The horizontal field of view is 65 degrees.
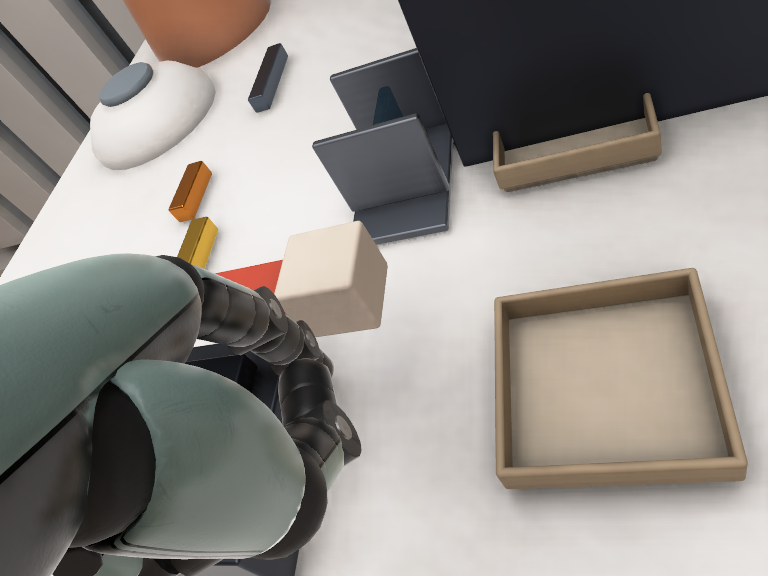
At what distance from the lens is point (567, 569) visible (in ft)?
0.767

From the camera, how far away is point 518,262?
0.332m

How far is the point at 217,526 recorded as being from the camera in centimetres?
9.4

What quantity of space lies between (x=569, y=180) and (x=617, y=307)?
0.098 metres

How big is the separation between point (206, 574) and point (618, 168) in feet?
0.967

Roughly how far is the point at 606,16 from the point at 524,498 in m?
0.238

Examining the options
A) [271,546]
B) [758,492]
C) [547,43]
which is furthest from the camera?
[547,43]

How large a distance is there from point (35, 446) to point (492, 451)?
9.12 inches

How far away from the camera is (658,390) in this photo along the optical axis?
25.6 centimetres

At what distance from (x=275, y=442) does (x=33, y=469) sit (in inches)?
1.72

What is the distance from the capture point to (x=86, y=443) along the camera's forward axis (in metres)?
0.075

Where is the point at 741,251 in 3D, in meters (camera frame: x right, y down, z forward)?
(0.168, -0.017, 0.285)

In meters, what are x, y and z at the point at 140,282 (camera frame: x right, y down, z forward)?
(-0.043, -0.001, 0.108)

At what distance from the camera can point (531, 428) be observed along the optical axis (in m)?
0.268

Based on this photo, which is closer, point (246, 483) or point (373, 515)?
point (246, 483)

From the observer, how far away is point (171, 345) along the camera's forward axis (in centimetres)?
10.7

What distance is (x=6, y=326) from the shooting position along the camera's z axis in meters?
0.076

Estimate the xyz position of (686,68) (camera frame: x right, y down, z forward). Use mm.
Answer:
(162, -118, 326)

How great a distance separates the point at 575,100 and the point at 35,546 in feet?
1.140

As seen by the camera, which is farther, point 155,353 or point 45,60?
point 45,60

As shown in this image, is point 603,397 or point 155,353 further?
point 603,397

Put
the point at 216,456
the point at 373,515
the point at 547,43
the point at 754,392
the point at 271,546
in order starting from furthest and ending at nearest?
the point at 547,43
the point at 373,515
the point at 754,392
the point at 271,546
the point at 216,456

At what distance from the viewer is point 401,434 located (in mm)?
297
